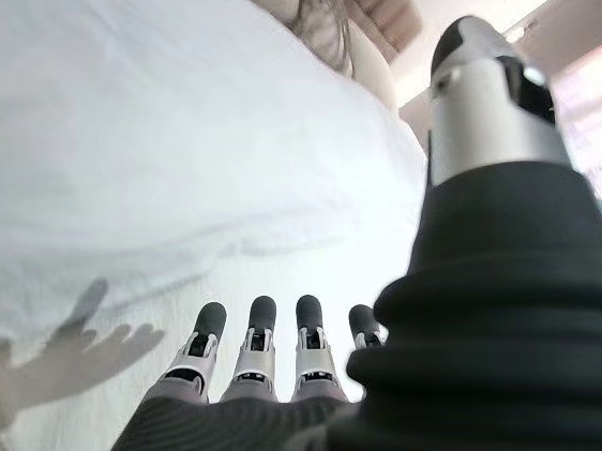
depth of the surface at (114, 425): 26.1 centimetres
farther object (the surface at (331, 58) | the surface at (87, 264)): The surface at (331, 58)
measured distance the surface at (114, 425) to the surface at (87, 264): 14.5 centimetres
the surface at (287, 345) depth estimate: 34.5 centimetres
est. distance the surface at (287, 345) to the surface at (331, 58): 110.7 centimetres
